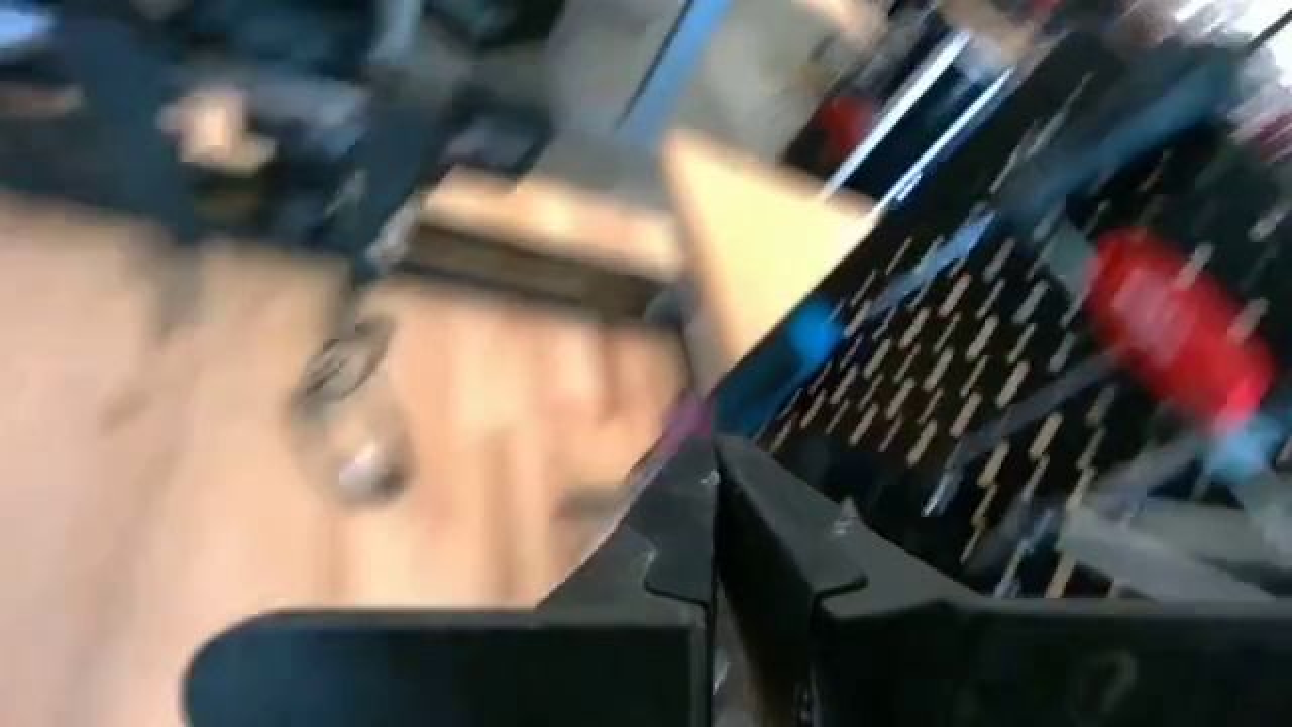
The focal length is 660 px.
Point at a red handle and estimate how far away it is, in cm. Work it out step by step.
Location: (1163, 320)
Edge pixels: (1099, 252), (1256, 409)
Apparent size = √((1256 - 1099)² + (409 - 252)²) = 222 px
Real size ≈ 7.6 cm
Depth = focal length × real size / apparent size = 660 × 7.6 / 222 = 22.6 cm
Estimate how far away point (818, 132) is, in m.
2.81
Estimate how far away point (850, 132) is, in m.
2.63
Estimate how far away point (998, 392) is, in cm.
27.7
